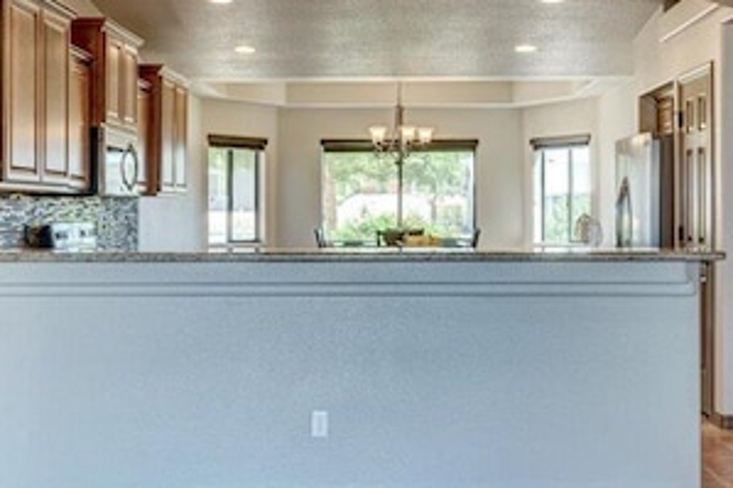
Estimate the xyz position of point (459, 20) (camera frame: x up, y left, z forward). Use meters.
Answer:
(1.43, -0.60, 6.07)

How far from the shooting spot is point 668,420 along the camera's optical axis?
3.83 metres

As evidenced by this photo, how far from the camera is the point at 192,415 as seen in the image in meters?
3.81

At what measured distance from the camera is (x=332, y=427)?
3815 mm

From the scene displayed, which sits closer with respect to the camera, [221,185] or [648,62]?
[648,62]

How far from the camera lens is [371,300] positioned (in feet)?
12.5

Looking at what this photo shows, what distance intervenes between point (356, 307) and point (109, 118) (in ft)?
7.83

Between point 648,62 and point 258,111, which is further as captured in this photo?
point 258,111

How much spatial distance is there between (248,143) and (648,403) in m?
7.30

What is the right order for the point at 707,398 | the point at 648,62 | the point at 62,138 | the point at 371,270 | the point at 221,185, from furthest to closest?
the point at 221,185 → the point at 648,62 → the point at 707,398 → the point at 62,138 → the point at 371,270

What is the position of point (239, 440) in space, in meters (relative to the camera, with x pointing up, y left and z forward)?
(-0.78, 0.50, 3.82)

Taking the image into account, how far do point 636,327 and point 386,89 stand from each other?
7371mm

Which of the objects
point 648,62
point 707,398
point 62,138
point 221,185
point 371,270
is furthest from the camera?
point 221,185

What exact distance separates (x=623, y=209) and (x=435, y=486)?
3.88 metres

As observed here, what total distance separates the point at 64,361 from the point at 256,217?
7002 millimetres

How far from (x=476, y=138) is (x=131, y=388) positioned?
7.82 meters

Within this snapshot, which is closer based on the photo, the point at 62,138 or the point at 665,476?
the point at 665,476

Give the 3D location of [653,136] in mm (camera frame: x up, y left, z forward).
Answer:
(742, -1966, 6499)

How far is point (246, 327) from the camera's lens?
3.81 m

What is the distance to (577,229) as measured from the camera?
33.2 feet

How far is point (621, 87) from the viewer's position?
28.9 ft

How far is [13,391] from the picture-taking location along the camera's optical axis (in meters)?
3.83

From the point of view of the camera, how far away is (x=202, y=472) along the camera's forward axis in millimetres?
3821
